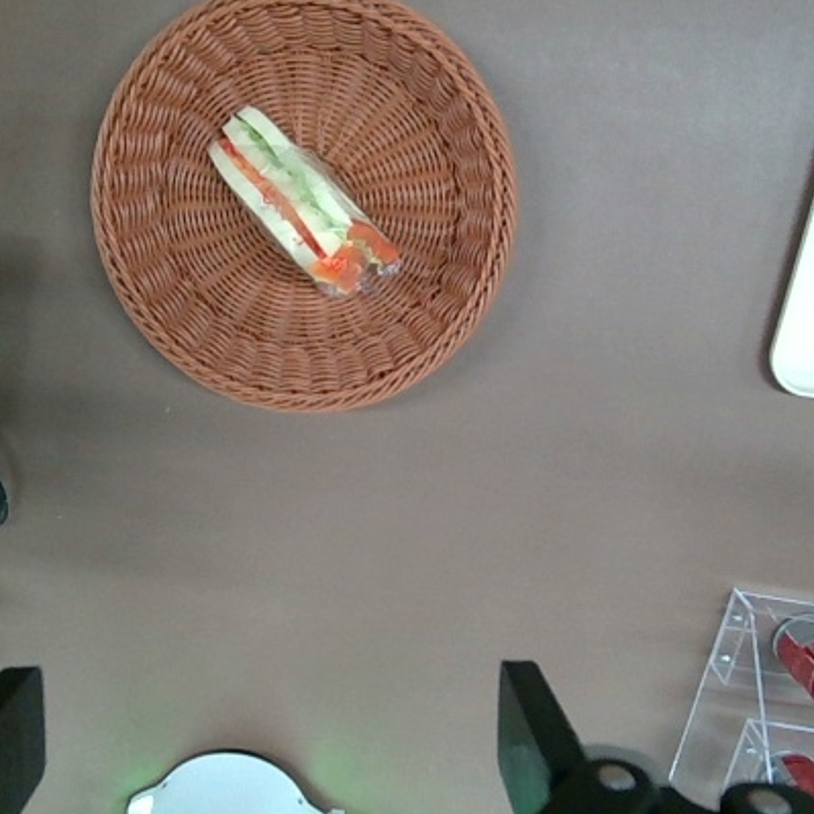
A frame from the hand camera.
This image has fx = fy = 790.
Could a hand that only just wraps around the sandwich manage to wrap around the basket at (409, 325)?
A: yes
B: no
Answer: B: no
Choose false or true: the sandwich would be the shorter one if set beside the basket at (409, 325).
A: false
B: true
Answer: B: true
